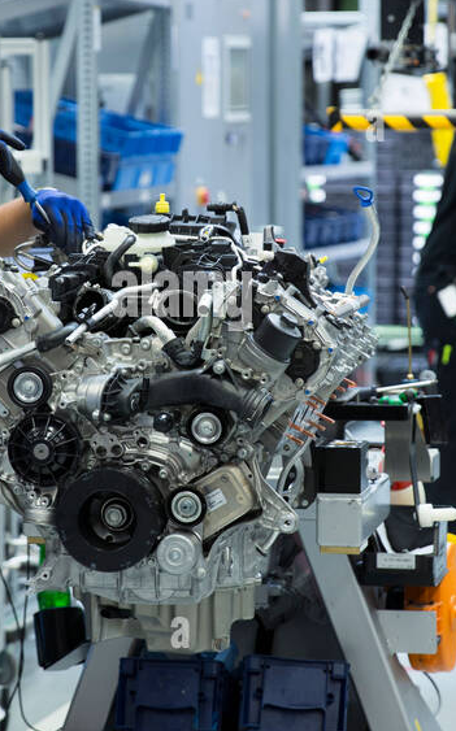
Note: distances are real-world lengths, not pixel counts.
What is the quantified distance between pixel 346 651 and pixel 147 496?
89 centimetres

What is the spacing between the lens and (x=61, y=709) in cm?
500

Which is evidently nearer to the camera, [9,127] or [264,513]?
[264,513]

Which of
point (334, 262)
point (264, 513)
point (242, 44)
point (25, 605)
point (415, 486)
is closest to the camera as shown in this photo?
point (264, 513)

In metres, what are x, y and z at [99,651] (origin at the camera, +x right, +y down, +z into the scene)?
(-0.26, 0.58, 3.70)

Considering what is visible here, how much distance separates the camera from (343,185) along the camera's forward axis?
10.3 meters

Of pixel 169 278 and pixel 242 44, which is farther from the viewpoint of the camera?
pixel 242 44

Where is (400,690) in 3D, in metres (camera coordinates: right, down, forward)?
(0.34, 0.65, 3.67)

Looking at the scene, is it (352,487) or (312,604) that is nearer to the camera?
(352,487)

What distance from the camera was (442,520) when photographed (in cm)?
359

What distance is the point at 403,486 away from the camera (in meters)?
3.56

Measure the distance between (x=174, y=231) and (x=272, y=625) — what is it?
3.41 feet

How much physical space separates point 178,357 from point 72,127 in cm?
316

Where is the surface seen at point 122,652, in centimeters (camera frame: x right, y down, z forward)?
(-21, 58, 371)

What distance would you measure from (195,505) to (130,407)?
0.19 meters

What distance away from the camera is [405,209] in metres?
10.8

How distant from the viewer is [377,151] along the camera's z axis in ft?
35.3

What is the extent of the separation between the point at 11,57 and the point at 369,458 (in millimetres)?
2795

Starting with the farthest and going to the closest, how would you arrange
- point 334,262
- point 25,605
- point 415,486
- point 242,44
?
1. point 334,262
2. point 242,44
3. point 25,605
4. point 415,486

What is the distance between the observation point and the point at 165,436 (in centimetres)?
295

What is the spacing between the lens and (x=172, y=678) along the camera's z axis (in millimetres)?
3671

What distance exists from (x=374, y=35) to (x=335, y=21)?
1.32 ft

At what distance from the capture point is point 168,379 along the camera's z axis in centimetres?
292
